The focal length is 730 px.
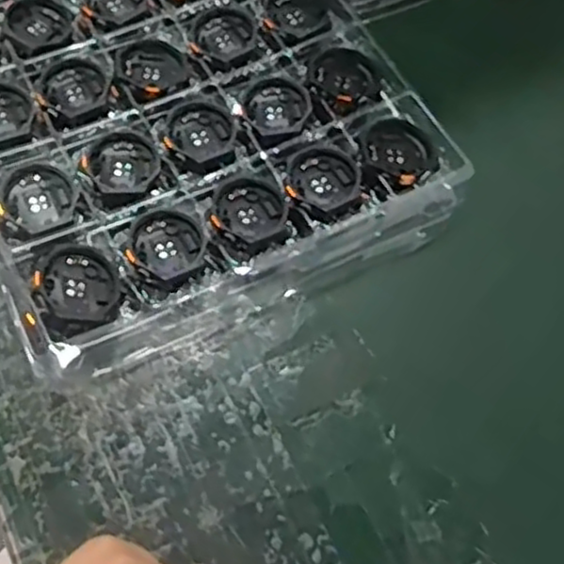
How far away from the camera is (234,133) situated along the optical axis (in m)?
0.490

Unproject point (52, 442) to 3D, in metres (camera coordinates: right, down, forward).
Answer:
(-0.136, 0.094, 0.422)

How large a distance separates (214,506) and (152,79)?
28.7 cm

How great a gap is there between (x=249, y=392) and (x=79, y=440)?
0.106 metres

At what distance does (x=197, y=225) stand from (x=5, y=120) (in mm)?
153

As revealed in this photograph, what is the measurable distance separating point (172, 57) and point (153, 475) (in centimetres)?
28.9

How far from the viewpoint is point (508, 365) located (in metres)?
0.559

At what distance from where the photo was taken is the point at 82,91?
49.2 cm

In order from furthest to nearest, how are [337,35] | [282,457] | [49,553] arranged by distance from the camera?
[337,35], [282,457], [49,553]

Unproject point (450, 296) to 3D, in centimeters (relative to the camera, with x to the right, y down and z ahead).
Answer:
(13.7, 1.1, 61.8)

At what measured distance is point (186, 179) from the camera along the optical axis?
47.7 cm

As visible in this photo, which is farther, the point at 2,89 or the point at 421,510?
the point at 2,89

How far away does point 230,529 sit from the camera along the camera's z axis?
416mm

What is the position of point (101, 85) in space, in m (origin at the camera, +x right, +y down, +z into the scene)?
(-0.127, -0.138, 0.496)

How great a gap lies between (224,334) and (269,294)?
0.039m

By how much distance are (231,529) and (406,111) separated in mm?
301

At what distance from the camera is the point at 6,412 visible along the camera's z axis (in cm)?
42.4

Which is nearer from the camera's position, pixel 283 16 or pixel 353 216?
pixel 353 216

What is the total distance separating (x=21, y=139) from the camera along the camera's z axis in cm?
45.8

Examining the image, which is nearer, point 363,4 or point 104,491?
point 104,491

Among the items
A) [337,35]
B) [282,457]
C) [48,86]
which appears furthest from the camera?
[337,35]

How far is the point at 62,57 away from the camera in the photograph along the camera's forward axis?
1.637 ft

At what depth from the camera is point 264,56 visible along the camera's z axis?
523 mm
